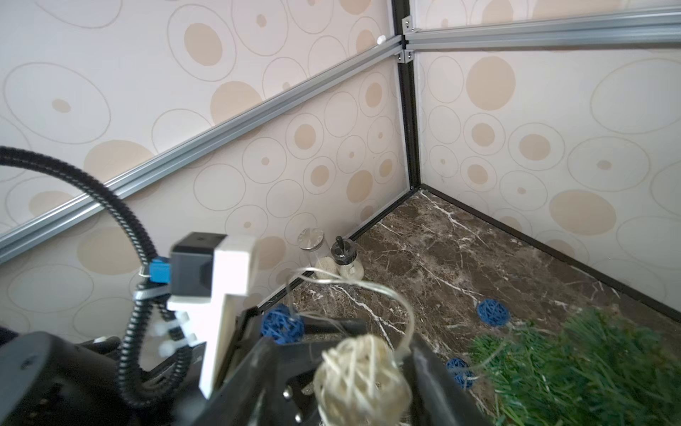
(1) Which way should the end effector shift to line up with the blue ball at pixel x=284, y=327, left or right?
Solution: Left
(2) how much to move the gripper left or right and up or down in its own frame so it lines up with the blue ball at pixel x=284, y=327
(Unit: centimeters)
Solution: Left: 4 cm, down: 6 cm
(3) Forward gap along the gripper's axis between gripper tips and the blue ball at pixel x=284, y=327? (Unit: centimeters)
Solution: 6 cm
